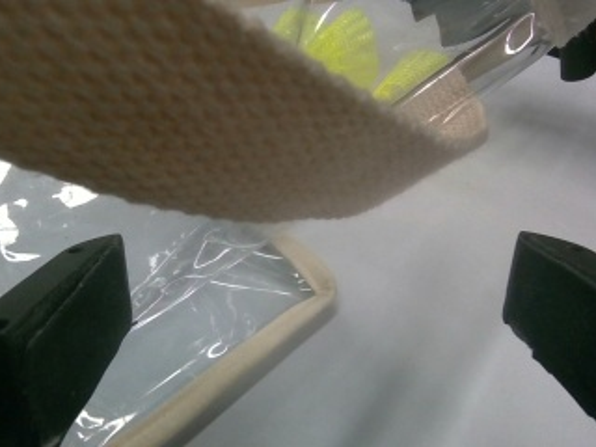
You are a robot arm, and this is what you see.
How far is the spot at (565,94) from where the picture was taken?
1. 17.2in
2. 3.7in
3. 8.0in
1. 17.2in

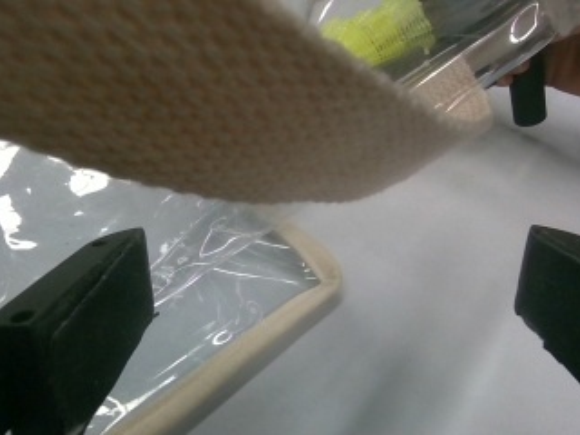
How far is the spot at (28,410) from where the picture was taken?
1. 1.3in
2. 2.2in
2. 2.2in

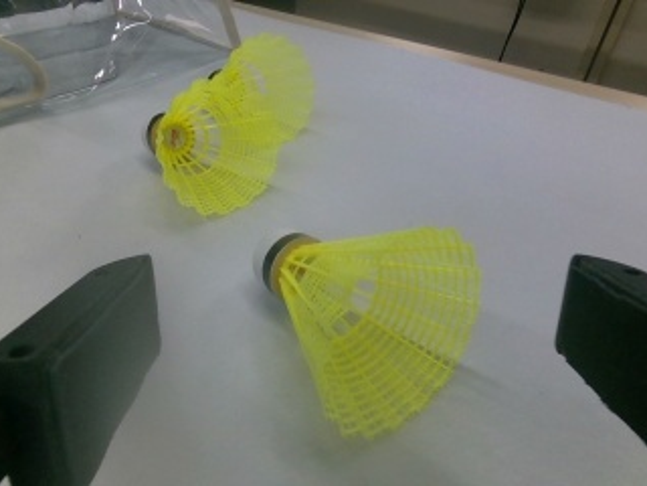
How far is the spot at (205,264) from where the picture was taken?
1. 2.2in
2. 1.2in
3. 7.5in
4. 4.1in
3. 7.5in

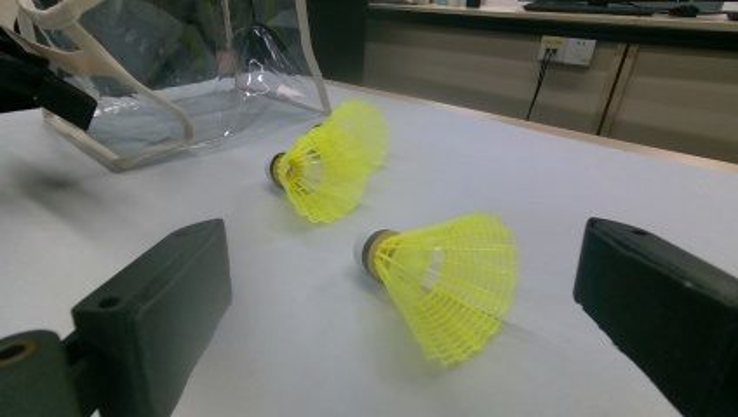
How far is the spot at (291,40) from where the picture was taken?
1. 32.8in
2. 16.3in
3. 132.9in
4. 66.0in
2. 16.3in

